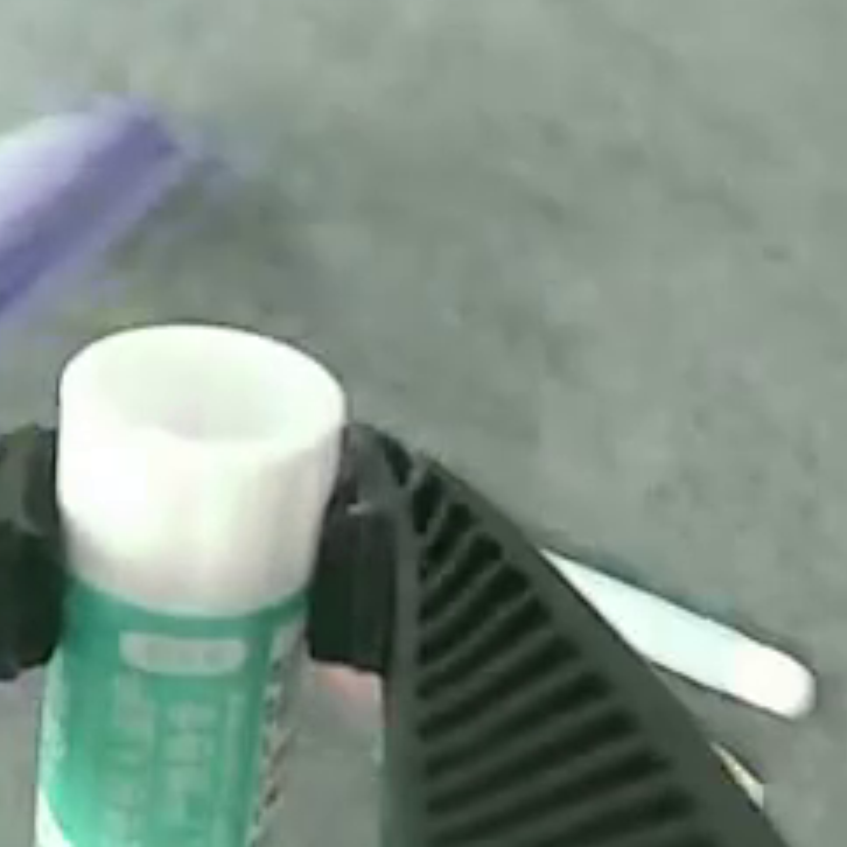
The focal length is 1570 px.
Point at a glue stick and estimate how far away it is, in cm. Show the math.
Position in the image: (124, 817)
Edge pixels: (47, 690), (292, 706)
Apparent span = √((292 − 47)² + (706 − 690)²) = 246 px
Physical span ≈ 1.9 cm
Distance from the camera = focal length × physical span ÷ apparent span = 1570 × 1.9 ÷ 246 = 12.1 cm
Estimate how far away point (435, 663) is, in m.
0.106
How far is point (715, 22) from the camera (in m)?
0.351
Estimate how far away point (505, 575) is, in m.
0.114
